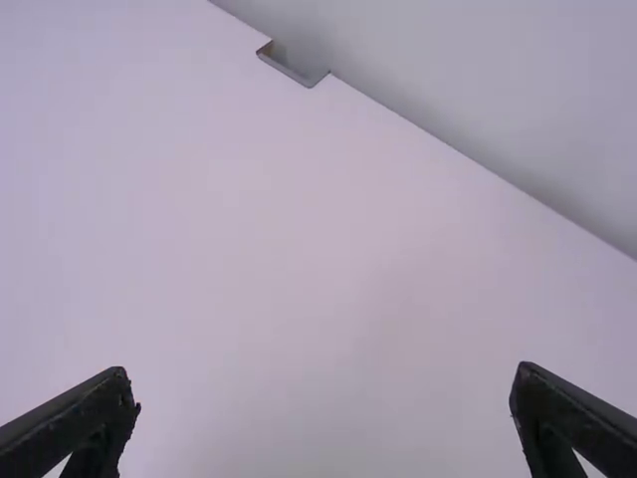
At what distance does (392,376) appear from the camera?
0.237 metres

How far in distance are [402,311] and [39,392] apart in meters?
0.211

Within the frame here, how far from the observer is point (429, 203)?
0.306 meters

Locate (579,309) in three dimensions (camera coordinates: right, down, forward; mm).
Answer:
(191, 48, 284)

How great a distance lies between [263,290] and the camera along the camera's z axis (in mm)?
249

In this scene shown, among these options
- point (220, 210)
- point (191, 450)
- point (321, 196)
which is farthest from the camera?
point (321, 196)

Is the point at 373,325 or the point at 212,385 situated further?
the point at 373,325

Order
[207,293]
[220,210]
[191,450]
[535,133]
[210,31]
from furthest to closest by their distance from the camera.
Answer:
[210,31]
[535,133]
[220,210]
[207,293]
[191,450]

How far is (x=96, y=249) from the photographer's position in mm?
242

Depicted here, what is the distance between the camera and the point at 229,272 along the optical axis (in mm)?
250

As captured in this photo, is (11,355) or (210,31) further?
(210,31)

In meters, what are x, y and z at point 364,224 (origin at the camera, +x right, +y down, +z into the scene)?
(0.033, -0.014, 0.286)

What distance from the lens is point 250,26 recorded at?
402mm

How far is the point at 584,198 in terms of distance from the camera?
1.080 ft

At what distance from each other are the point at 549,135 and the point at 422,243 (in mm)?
142

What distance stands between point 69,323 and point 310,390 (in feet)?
0.466

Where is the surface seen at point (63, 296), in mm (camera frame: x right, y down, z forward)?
(-150, 31, 225)

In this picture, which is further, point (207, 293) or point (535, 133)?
point (535, 133)

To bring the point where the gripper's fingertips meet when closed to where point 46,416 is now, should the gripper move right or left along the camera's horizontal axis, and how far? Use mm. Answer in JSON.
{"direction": "left", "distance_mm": 49}

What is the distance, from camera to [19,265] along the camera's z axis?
0.229 metres

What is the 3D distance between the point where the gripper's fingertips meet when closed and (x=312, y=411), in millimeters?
138

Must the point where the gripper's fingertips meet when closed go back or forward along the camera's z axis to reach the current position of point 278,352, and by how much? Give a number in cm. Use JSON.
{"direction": "forward", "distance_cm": 13.7}

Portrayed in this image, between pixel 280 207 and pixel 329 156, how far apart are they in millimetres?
65

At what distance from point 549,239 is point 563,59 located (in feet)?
0.436

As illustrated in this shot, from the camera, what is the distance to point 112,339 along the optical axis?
0.219 metres

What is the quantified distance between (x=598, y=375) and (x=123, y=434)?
0.960 feet

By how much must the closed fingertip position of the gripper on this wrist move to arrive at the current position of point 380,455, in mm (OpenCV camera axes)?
(33, 82, 119)
